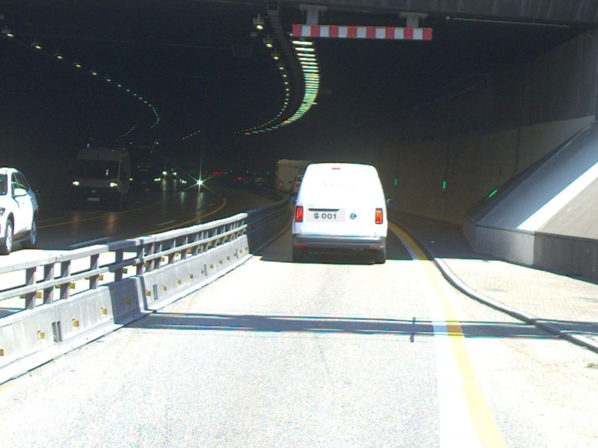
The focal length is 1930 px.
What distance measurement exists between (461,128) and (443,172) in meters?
5.48

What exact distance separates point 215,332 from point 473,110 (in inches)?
1953

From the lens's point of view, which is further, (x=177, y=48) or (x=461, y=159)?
(x=461, y=159)

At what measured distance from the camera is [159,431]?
39.5ft

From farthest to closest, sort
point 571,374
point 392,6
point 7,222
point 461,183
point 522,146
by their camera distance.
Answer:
point 461,183, point 522,146, point 392,6, point 7,222, point 571,374

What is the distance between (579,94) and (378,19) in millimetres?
6914

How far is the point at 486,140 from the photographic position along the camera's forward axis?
64008 mm

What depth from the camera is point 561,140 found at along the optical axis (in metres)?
47.7

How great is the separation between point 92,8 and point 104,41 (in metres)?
10.6

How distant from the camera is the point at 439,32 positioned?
136 feet

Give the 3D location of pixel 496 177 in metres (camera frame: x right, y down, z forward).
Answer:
(6.19, -1.46, 60.98)

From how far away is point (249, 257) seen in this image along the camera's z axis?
1317 inches

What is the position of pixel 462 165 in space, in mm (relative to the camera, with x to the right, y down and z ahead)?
(6061, -2156, 71908)

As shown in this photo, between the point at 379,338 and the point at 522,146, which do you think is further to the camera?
the point at 522,146

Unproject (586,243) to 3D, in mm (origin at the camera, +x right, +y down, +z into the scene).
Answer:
(4921, 320, 33256)

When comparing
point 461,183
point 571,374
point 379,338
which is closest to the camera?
point 571,374

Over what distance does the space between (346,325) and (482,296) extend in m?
6.65

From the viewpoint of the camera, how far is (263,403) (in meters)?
13.7

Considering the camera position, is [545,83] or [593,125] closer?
[593,125]

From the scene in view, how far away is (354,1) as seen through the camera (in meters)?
40.5

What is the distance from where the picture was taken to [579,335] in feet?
67.4

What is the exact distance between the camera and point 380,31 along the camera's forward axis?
41.5 m

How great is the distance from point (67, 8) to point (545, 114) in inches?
518
